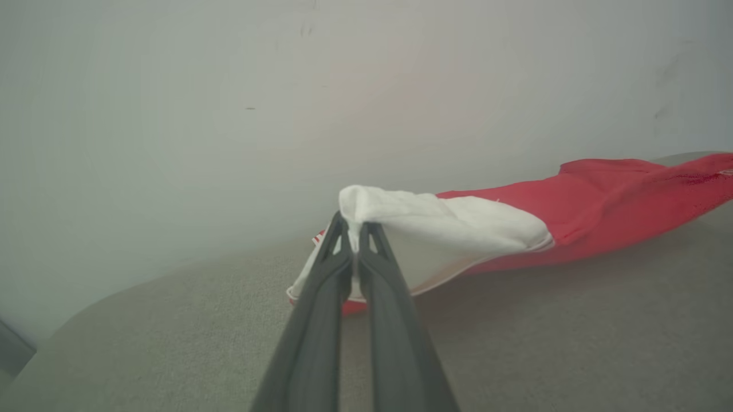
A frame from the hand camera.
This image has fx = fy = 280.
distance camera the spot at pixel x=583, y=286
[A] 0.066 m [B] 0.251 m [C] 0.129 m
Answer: B
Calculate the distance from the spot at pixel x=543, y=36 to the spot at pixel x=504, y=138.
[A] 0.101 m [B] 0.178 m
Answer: B
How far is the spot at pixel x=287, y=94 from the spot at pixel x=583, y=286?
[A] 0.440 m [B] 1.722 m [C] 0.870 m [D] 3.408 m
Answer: A
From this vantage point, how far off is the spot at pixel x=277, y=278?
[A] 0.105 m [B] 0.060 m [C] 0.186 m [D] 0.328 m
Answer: D
